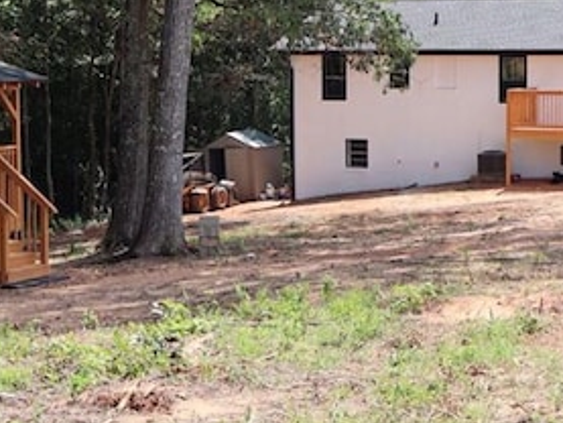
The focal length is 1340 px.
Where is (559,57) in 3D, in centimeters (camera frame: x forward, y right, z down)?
(3174, 654, -361)

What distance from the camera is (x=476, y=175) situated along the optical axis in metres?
32.9

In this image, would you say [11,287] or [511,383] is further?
[11,287]

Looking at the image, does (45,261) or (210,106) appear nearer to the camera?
(45,261)

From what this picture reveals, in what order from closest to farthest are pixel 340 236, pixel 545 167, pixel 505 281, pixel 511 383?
pixel 511 383
pixel 505 281
pixel 340 236
pixel 545 167

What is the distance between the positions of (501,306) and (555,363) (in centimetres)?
277

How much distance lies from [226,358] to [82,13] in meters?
23.4

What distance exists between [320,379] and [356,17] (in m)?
13.4

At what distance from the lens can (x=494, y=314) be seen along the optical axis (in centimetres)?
1168

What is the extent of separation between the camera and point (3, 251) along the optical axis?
17286 millimetres

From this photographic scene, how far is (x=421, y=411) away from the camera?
8171 mm

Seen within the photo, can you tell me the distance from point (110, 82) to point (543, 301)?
2355 cm

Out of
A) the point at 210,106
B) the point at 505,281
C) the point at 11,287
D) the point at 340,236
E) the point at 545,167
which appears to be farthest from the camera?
the point at 210,106

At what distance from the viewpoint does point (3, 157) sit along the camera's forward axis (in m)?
17.8

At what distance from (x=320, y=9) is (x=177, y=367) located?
12.0m

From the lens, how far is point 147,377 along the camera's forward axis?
378 inches

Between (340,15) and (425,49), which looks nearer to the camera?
(340,15)

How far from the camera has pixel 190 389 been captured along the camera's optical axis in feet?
30.2

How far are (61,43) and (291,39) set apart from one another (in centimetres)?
1349

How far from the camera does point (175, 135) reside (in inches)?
766

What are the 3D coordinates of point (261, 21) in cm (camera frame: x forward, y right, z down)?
(2094, -32, -298)

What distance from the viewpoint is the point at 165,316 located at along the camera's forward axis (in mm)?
11937

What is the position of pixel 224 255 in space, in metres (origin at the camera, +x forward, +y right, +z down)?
(19.45, -0.83, 0.63)
